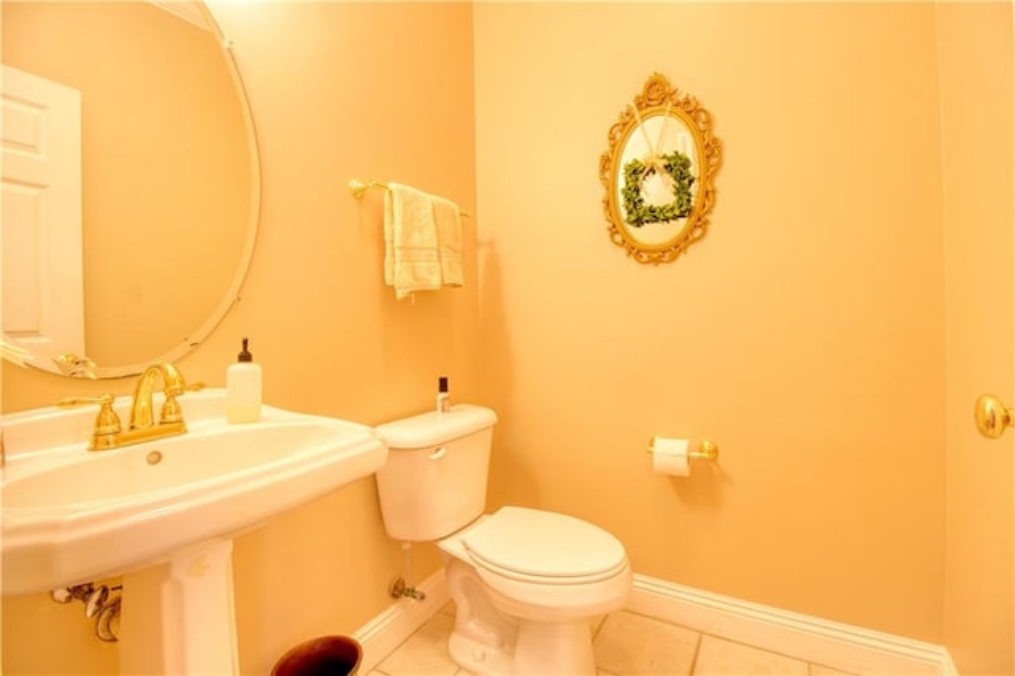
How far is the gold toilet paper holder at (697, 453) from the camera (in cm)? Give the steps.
Edges: (647, 444), (719, 453)
True size: about 22.7 cm
Size in pixels = sqrt((719 - 647)^2 + (453 - 444)^2) = 73 px
Focal length: about 450 px
Distance from the camera = focal length * true size / size in pixels = 450 * 22.7 / 73 = 139.9 cm
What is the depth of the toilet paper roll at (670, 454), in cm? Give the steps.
Edges: (670, 437), (670, 476)
True size: about 11.9 cm
Size in pixels = 476 - 437 = 39 px
Distance from the camera = focal length * true size / size in pixels = 450 * 11.9 / 39 = 137.3 cm
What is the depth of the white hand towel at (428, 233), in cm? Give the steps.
Edges: (402, 183), (402, 298)
True size: about 34.7 cm
Size in pixels = 298 - 183 = 115 px
Distance from the camera = focal length * true size / size in pixels = 450 * 34.7 / 115 = 135.8 cm
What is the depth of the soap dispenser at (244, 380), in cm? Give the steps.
Edges: (244, 337), (244, 423)
True size: about 17.5 cm
Size in pixels = 423 - 337 = 86 px
Distance from the camera = focal length * true size / size in pixels = 450 * 17.5 / 86 = 91.6 cm
